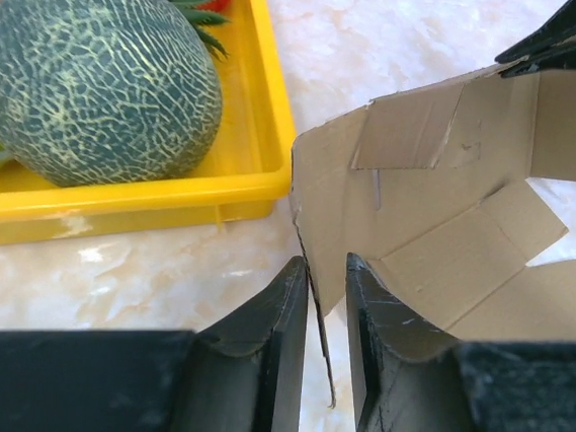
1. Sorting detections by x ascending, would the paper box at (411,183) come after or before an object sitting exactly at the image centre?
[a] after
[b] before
a
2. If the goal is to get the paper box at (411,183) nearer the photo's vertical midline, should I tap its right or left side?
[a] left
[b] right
b
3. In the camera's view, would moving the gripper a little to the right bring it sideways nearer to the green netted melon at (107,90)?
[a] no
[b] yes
a
